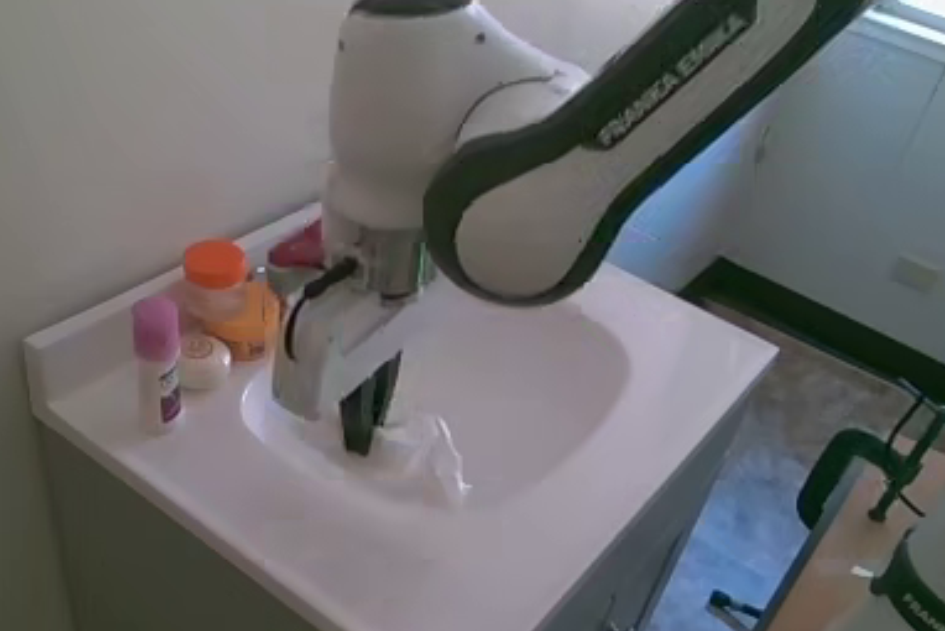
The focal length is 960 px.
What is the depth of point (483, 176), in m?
0.497
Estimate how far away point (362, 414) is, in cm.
73.2
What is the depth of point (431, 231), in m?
0.530
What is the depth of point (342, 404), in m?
0.738
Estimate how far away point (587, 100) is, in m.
0.477
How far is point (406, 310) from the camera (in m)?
0.700
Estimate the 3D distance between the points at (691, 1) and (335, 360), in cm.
30.2
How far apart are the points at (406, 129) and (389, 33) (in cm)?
5.3
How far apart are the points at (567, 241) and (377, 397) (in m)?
0.283
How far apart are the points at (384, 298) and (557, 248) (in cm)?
18.1
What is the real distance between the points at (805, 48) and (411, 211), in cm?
24.4
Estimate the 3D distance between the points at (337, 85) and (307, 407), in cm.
20.1
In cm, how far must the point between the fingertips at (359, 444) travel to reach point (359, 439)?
2.7
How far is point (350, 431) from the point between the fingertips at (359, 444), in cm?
2.8
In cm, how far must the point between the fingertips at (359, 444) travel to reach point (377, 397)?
5.1
